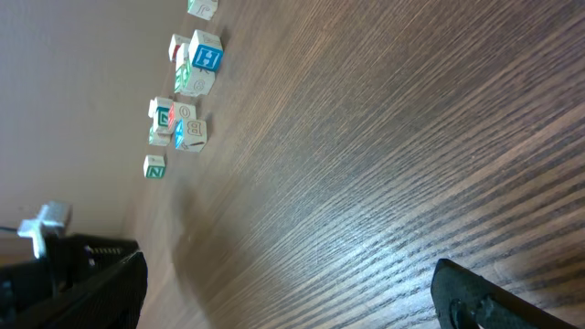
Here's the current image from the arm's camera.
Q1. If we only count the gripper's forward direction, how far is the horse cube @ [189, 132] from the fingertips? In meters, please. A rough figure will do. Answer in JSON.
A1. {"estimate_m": 0.26}

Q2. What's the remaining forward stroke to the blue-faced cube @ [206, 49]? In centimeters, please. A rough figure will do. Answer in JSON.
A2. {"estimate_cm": 28}

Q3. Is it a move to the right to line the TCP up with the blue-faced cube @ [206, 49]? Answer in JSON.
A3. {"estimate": false}

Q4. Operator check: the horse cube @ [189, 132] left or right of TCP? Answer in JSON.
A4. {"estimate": "left"}

